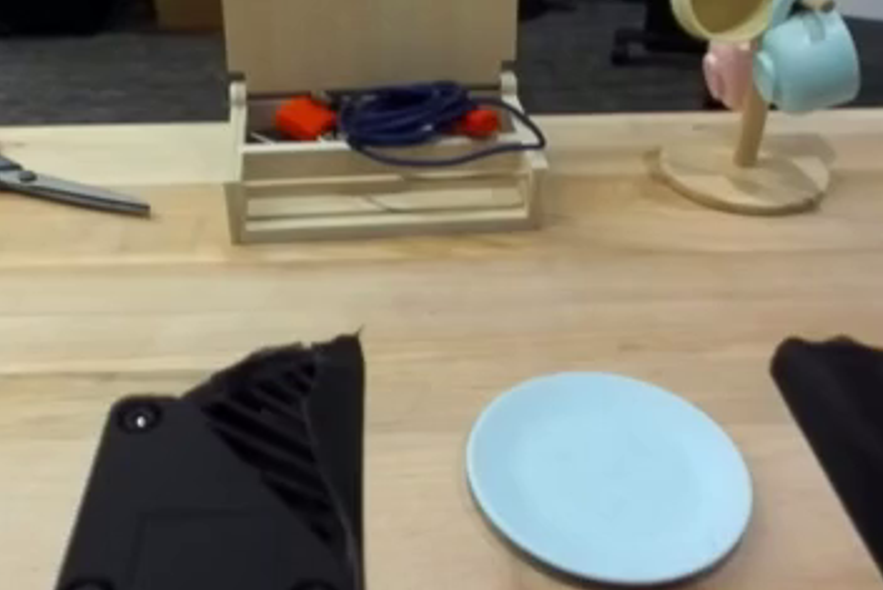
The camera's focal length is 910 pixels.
object width the light blue plate at (610, 480) (meters): 0.116
